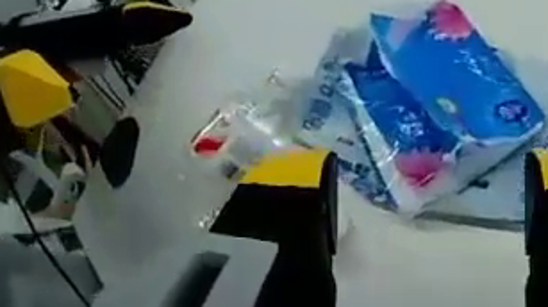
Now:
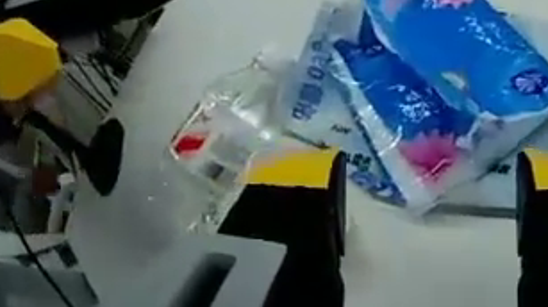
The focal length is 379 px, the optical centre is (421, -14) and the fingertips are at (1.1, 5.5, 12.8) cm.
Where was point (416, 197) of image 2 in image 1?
[407, 203]
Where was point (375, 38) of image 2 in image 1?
[380, 63]
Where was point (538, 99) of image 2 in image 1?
[517, 126]
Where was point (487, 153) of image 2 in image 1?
[468, 169]
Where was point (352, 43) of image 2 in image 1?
[360, 66]
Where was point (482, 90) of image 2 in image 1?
[470, 115]
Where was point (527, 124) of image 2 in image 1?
[505, 147]
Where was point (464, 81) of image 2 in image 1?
[455, 106]
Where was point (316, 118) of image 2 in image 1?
[324, 130]
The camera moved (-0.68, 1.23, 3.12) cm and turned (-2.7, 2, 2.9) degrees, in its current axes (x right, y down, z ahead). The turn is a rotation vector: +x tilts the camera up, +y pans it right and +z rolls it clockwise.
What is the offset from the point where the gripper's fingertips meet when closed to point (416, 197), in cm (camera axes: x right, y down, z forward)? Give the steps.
Same point in image 1: (407, 203)
Lens distortion: too large to triangulate
Estimated depth ≈ 17.1 cm
Right of the camera ≈ -0.3 cm
Down from the camera ≈ 10.7 cm
Offset = (right, down, depth) - fingertips = (-0.3, 10.7, 17.1) - (1.1, 5.5, 12.8) = (-1.4, 5.2, 4.3) cm
If I closed now, would that point be between the fingertips? no
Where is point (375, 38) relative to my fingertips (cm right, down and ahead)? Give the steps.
Same point in image 1: (380, 63)
Lens distortion: small
Corrected for the turn = (380, 63) rotated by (2.7, -2, -2.9) degrees = (370, 47)
Shift in y = 47 - 38 = 9 px, too small to triangulate
Estimated depth ≈ 24.6 cm
Right of the camera = (x - centre x) * depth / focal length = (375 - 421) * 24.6 / 379 = -3.0 cm
Down from the camera = (y - centre y) * depth / focal length = (38 - (-14)) * 24.6 / 379 = 3.4 cm
Offset = (right, down, depth) - fingertips = (-3.0, 3.4, 24.6) - (1.1, 5.5, 12.8) = (-4.1, -2.1, 11.8) cm
If I closed now, would that point be between the fingertips? no
